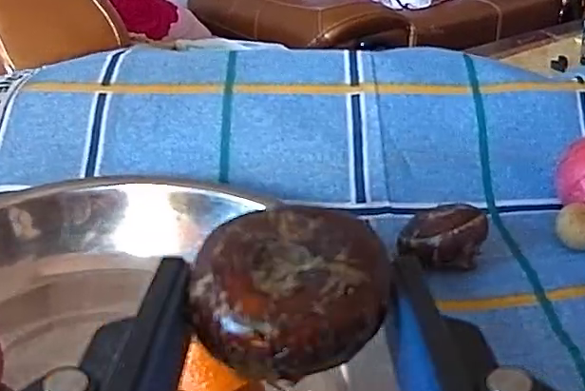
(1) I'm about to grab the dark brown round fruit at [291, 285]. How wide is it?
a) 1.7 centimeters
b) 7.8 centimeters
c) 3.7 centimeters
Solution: c)
